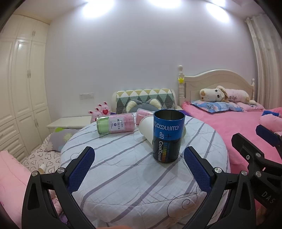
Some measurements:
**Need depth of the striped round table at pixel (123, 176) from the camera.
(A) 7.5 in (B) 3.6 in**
(A)

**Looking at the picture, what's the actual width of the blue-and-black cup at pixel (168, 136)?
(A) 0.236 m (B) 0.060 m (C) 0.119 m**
(B)

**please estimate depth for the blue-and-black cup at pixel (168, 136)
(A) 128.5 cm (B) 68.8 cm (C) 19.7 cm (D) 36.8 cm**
(C)

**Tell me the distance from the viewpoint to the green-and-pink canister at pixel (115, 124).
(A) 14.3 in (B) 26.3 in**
(A)

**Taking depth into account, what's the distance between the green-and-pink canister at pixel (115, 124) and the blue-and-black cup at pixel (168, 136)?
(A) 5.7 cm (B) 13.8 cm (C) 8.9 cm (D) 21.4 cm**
(D)

